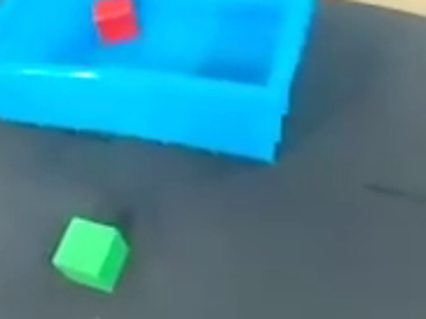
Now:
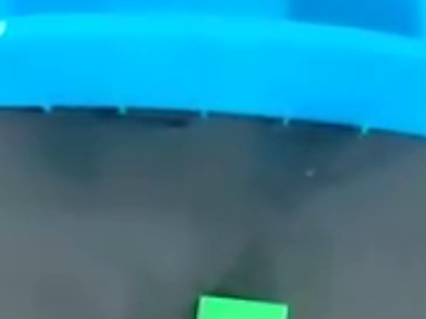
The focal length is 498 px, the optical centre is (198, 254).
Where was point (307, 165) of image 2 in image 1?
[173, 169]
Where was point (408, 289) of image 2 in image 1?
[218, 249]
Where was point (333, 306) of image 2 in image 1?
[163, 251]
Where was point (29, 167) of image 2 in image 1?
[23, 156]
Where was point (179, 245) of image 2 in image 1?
[86, 205]
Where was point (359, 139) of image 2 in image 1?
[212, 157]
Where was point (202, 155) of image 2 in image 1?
[115, 159]
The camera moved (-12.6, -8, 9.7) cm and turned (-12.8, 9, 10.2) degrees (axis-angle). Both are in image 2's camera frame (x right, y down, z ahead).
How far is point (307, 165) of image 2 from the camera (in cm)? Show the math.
In image 1: (173, 169)
Lens distortion: small
Corrected for the turn = (173, 169) rotated by (12.8, -9, -10.2) degrees = (62, 59)
Parallax in x = 62 - 307 = -245 px
Pixels from centre = 62 - 198 = -136 px
Depth = (focal length × move right - pixels from centre × move ahead) / parallax = (498 × (-12.6) - (-136) × 9.7) / (-245) = (-6274.8 - (-1319.2)) / (-245) = -4955.6 / (-245) = 20.2 cm
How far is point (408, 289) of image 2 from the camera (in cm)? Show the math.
In image 1: (218, 249)
Lens distortion: too large to triangulate
Estimated depth ≈ 18.9 cm
